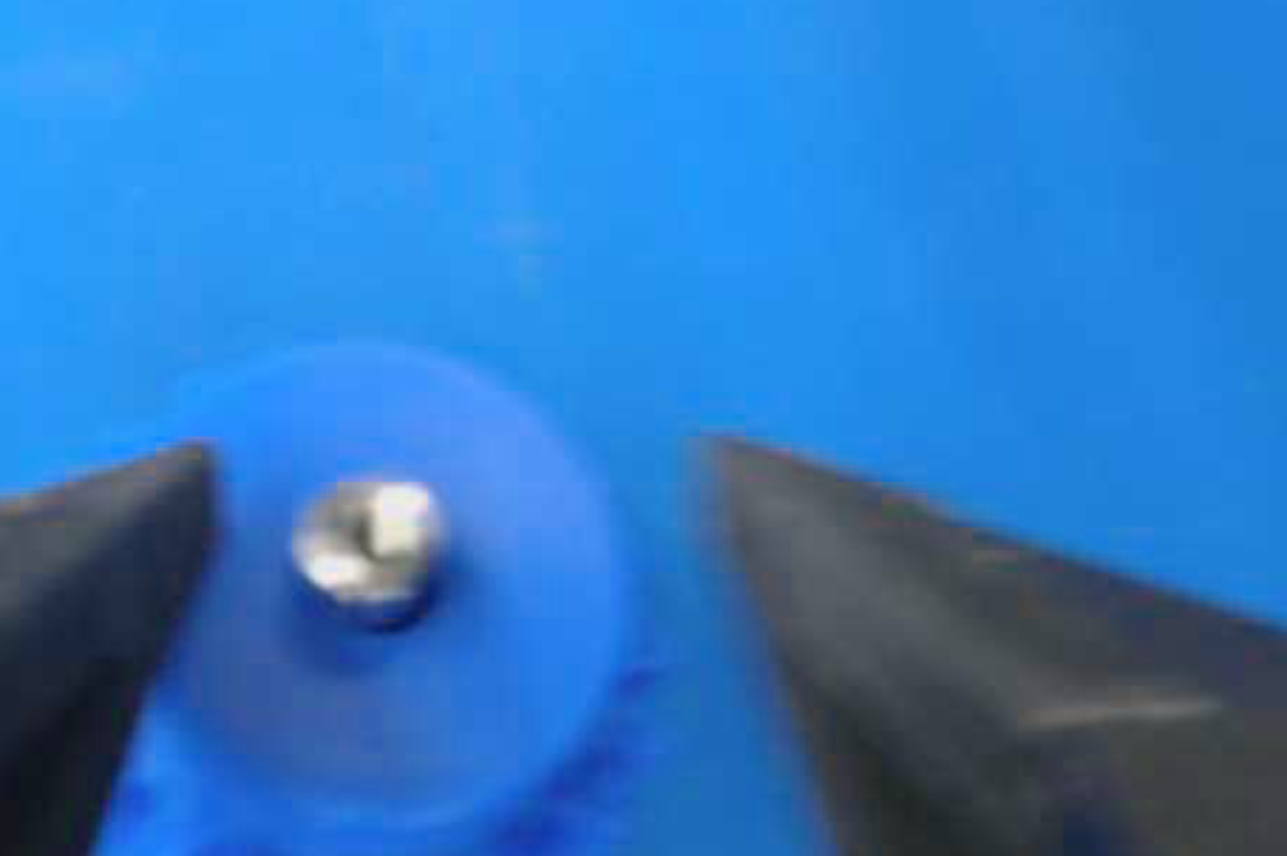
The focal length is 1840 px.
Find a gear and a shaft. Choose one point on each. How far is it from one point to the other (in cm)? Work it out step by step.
Gear: at (389, 650), depth ≈ 16.5 cm
Shaft: at (369, 539), depth ≈ 16.2 cm
Offset in the image plane ≈ 1.0 cm
Depth offset = 16.5 - 16.2 = 0.3 cm
Distance = √(offset in the image plane² + depth offset²) = √(1.0² + 0.3²) = 1.0 cm
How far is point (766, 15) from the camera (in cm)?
26.4
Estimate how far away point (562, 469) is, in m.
0.18
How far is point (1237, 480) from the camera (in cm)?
23.9
